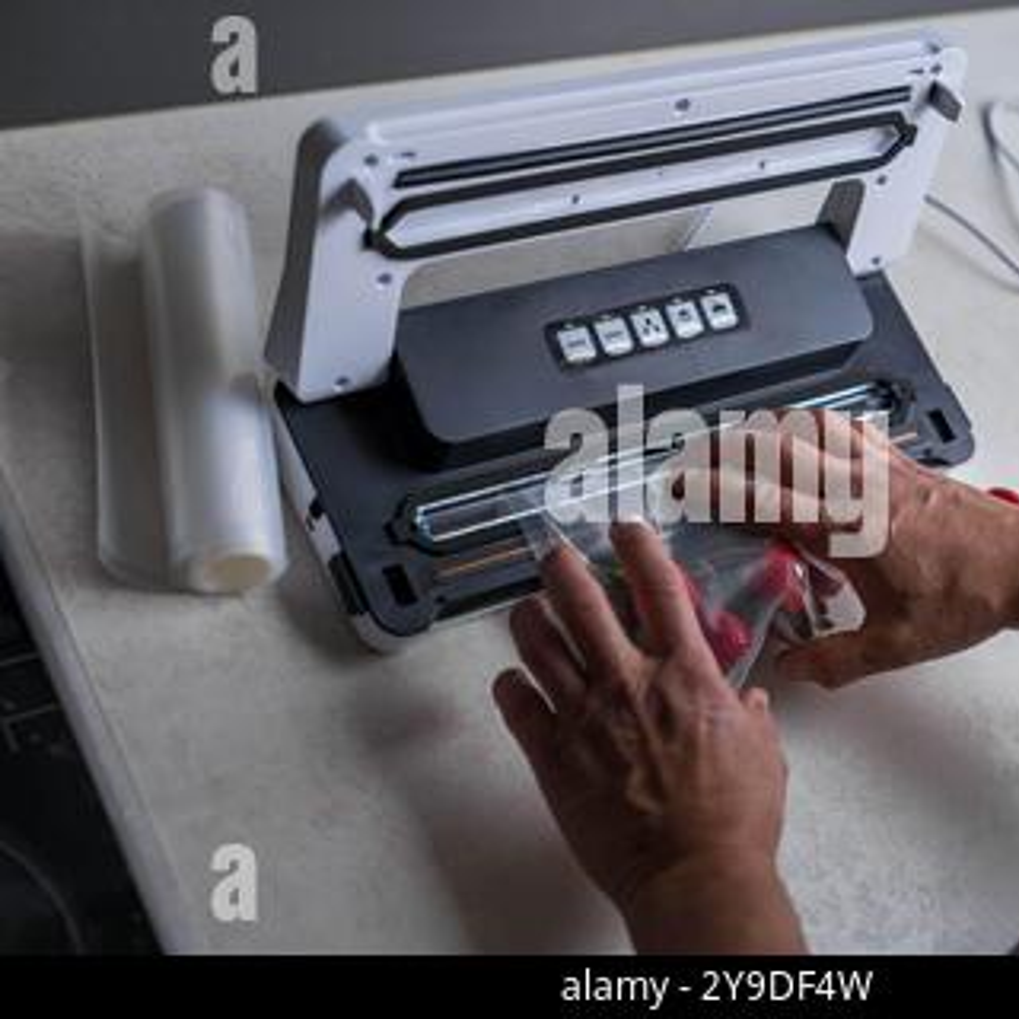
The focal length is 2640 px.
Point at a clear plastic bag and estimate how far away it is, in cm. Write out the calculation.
Position in the image: (711, 577)
Edge pixels: (523, 523), (829, 619)
Span in pixels = sqrt((829 - 523)^2 + (619 - 523)^2) = 321 px
Real span: about 18.8 cm
Distance from the camera = focal length * real span / span in pixels = 2640 * 18.8 / 321 = 154.6 cm
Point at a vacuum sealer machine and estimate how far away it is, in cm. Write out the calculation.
Position in the image: (587, 335)
Edge pixels: (281, 444), (956, 113)
Span in pixels = sqrt((956 - 281)^2 + (444 - 113)^2) = 752 px
Real span: about 44.2 cm
Distance from the camera = focal length * real span / span in pixels = 2640 * 44.2 / 752 = 155.2 cm
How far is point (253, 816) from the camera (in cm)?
145.8
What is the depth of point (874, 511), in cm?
155.4
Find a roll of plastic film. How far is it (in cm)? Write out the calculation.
Position in the image: (208, 396)
Edge pixels: (189, 192), (230, 590)
Span in pixels = sqrt((230 - 189)^2 + (590 - 192)^2) = 400 px
Real span: about 23.3 cm
Distance from the camera = focal length * real span / span in pixels = 2640 * 23.3 / 400 = 153.8 cm
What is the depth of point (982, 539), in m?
1.57
